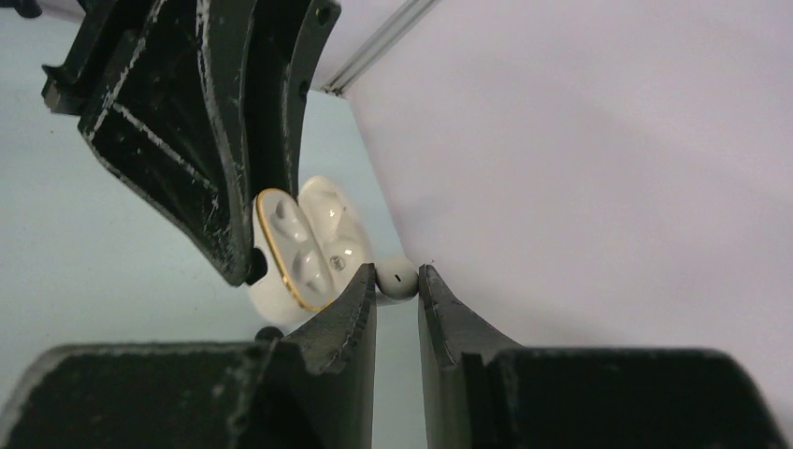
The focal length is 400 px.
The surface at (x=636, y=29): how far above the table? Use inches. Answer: 20 inches
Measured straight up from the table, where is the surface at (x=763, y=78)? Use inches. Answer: 23 inches
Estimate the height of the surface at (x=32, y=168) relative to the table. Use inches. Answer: 0 inches
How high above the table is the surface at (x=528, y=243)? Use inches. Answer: 9 inches
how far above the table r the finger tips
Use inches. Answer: 15 inches
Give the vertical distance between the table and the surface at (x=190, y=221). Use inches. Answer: 13 inches
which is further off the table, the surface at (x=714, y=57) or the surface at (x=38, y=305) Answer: the surface at (x=714, y=57)
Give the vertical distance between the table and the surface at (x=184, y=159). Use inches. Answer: 13 inches
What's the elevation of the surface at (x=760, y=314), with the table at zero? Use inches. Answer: 18 inches
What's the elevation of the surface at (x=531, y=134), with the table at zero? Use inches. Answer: 12 inches
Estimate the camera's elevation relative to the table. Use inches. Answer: 19 inches
